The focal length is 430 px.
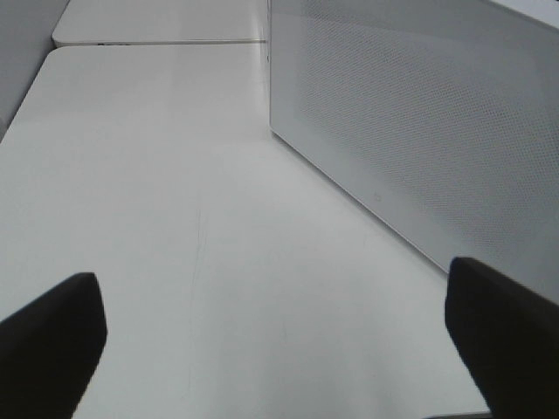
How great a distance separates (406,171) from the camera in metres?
0.376

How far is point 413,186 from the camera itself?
1.239 ft

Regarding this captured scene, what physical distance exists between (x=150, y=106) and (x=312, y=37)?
0.277 m

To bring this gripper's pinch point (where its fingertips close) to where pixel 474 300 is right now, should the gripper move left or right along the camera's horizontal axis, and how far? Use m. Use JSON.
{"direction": "right", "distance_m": 0.049}

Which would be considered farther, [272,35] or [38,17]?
[38,17]

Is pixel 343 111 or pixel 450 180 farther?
pixel 343 111

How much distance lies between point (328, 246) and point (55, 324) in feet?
1.132

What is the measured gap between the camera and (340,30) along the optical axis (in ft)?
1.193

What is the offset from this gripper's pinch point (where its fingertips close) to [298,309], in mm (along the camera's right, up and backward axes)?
(18, -74, -261)

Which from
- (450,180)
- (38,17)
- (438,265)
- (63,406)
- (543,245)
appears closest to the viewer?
(63,406)

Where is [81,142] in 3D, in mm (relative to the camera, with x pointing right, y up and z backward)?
(-242, 59, -536)

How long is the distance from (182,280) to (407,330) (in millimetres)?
205

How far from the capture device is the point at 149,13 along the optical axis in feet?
2.494

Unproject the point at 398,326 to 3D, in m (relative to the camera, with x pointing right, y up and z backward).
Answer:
(0.103, -0.116, -0.371)

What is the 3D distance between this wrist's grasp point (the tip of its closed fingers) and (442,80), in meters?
0.243

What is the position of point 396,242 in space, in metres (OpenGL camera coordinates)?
(0.117, -0.051, -0.428)

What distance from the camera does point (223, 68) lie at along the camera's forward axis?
25.28 inches

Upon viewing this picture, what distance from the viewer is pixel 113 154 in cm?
52.1

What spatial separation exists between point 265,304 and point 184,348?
7.7 cm

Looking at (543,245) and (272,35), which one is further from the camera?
(272,35)

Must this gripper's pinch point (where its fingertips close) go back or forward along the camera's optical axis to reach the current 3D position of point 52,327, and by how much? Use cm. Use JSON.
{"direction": "back", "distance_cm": 2.5}

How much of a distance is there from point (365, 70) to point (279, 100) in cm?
14.9

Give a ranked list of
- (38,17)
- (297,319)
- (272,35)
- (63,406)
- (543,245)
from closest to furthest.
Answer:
(63,406), (543,245), (297,319), (272,35), (38,17)

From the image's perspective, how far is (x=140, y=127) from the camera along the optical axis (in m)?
0.554

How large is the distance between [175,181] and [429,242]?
0.908 feet

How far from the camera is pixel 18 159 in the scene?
51.8cm

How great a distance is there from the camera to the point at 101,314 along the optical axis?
0.120 meters
